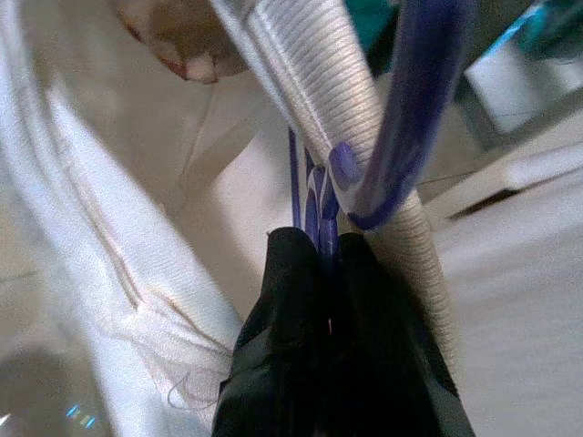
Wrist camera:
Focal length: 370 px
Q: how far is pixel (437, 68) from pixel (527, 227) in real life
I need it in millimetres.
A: 312 mm.
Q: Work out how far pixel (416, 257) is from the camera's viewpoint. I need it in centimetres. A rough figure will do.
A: 7 cm.
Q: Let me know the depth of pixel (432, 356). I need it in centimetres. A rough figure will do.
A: 6 cm.
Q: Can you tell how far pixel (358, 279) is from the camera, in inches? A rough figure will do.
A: 3 in.
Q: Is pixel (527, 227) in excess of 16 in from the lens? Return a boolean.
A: False
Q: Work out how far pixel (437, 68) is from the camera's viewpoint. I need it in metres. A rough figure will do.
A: 0.06 m.
